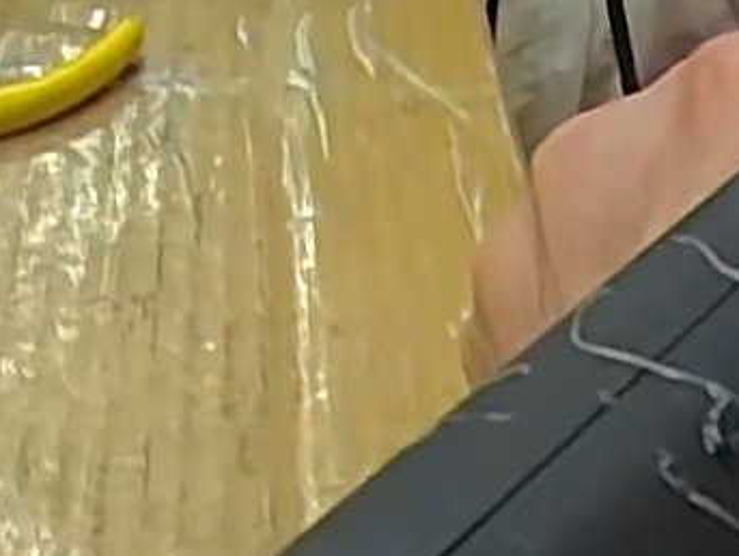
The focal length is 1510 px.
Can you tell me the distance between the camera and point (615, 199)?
18.5cm

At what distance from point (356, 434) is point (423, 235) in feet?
0.17

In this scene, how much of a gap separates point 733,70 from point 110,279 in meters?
0.13

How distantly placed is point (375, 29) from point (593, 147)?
5.92 inches

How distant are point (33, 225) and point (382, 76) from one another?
85 mm

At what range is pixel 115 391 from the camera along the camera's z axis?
24.5 centimetres

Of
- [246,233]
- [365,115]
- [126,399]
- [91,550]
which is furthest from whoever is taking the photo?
[365,115]

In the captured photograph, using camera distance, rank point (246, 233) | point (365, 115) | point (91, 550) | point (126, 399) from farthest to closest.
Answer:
point (365, 115)
point (246, 233)
point (126, 399)
point (91, 550)

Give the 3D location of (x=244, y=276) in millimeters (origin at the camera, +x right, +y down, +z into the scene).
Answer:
(-22, 0, 269)

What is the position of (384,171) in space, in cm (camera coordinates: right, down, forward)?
(0.3, -2.1, 29.7)

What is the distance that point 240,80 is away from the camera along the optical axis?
12.42 inches

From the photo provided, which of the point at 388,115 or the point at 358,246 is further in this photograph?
the point at 388,115

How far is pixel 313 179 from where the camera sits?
0.29 m

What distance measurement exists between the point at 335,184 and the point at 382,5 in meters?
0.07

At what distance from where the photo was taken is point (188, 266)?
0.886 ft

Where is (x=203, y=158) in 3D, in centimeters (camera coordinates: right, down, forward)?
(-3.2, -2.3, 29.2)

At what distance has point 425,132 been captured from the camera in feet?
1.01

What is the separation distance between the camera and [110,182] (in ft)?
0.93

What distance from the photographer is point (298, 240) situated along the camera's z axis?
0.913ft

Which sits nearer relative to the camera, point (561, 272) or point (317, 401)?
point (561, 272)

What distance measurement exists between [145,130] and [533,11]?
0.51 m

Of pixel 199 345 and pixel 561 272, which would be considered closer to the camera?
pixel 561 272

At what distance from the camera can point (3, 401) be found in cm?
24.0
